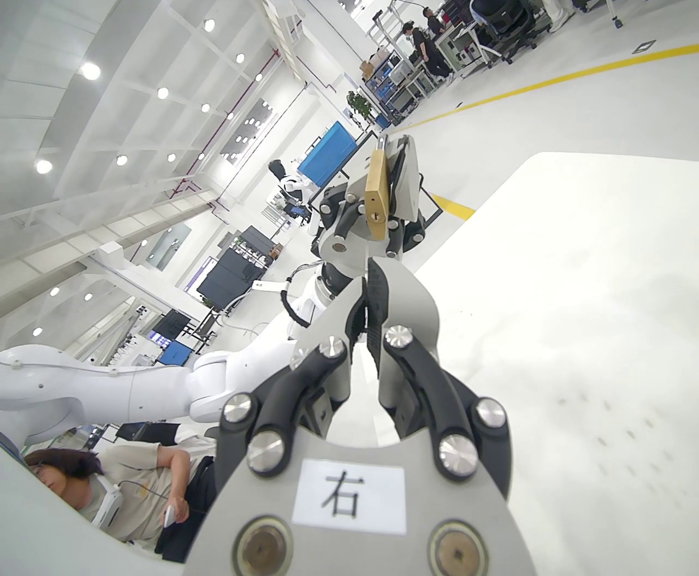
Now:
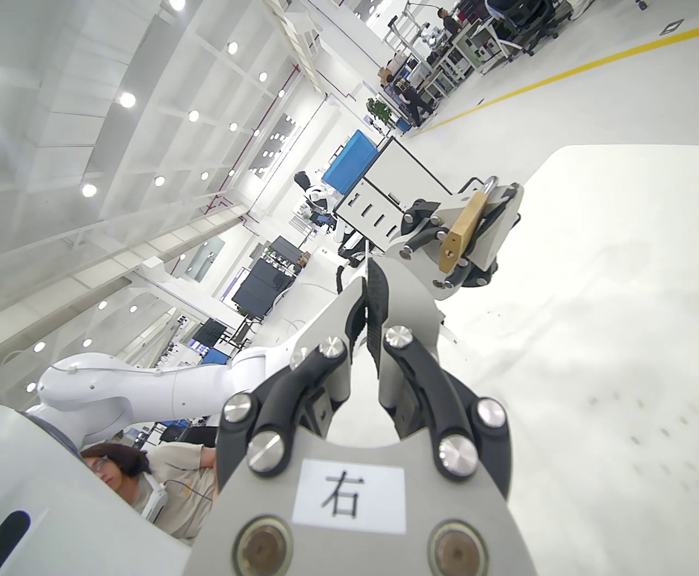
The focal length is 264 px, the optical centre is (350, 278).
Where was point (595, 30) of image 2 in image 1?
[570, 44]
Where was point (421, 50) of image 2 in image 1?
[404, 47]
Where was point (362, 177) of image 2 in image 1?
[340, 170]
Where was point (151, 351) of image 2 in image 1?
[107, 342]
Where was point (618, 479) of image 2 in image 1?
[585, 480]
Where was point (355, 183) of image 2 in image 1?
[332, 175]
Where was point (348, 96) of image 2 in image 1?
[329, 86]
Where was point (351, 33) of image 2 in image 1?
[335, 23]
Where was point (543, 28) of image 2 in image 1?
[523, 38]
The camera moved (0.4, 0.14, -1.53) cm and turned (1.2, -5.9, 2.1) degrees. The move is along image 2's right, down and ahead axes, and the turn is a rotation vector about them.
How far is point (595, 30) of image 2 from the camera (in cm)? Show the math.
Match in image 1: (570, 44)
Lens distortion: too large to triangulate
Depth ≈ 220.7 cm
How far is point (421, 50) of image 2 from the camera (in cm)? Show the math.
Match in image 1: (404, 47)
Lens distortion: too large to triangulate
Depth ≈ 489.5 cm
